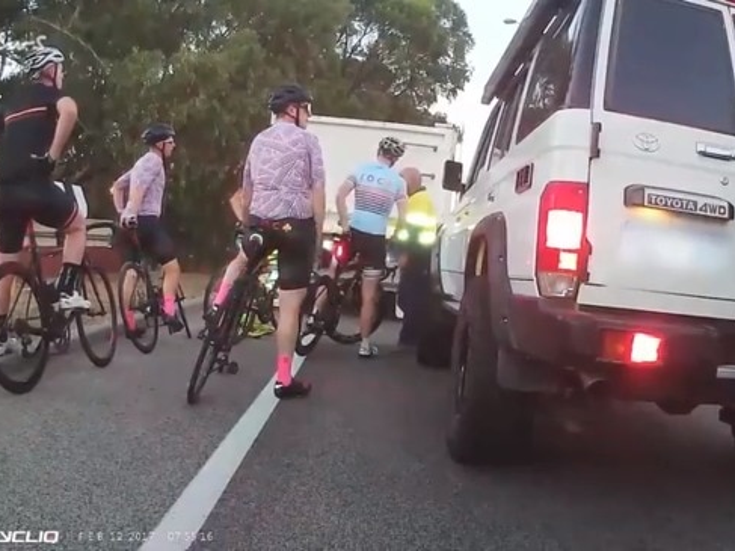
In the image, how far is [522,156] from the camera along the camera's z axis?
474cm

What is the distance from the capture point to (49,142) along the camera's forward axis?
6.22m

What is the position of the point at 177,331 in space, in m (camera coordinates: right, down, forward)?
(-1.56, 0.46, 8.94)

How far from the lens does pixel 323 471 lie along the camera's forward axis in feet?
15.9

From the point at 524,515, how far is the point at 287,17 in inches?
792

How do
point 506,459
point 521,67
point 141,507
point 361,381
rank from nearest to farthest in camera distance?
point 141,507
point 506,459
point 521,67
point 361,381

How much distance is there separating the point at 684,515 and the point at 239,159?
1714cm

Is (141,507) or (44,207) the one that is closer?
(141,507)

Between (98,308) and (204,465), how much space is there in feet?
9.20

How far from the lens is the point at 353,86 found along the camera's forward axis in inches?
1403

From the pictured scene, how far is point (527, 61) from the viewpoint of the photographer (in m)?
5.93

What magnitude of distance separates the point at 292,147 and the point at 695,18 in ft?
8.98

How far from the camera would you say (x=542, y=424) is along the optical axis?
644cm

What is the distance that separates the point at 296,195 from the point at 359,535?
282 cm

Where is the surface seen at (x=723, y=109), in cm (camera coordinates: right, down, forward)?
(141, -66, 421)

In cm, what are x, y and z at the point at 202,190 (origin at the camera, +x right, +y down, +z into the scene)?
(-331, -170, 2182)

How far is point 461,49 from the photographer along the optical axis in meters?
39.1

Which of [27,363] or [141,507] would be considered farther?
[27,363]

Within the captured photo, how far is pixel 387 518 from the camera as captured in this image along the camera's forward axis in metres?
4.16

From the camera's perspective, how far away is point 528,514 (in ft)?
14.2

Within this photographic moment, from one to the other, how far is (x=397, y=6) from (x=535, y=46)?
3141cm

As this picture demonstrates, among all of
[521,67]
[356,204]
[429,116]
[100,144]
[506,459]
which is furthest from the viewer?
[429,116]

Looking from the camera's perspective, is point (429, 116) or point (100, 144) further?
point (429, 116)
